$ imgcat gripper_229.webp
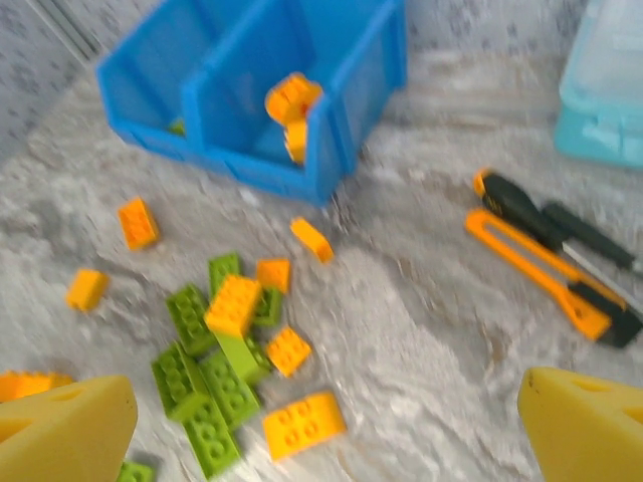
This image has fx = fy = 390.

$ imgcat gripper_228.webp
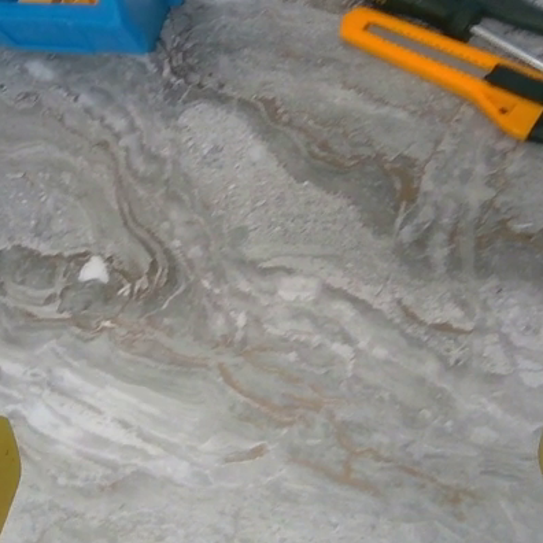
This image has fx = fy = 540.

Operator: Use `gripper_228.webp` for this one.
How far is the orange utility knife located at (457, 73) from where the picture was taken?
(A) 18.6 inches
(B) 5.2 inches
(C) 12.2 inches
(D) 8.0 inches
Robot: (C)
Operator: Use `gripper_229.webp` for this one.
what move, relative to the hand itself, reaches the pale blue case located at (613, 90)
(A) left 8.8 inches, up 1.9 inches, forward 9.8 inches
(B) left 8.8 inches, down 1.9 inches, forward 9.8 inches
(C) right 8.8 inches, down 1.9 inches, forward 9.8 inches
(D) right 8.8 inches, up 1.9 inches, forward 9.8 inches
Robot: (D)
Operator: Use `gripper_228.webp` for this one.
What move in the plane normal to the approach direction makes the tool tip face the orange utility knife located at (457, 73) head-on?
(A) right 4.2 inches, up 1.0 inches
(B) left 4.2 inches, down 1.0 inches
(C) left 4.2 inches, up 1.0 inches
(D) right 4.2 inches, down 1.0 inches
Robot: (A)
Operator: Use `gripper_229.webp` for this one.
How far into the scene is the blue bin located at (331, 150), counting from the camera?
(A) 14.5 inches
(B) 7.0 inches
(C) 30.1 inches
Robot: (A)
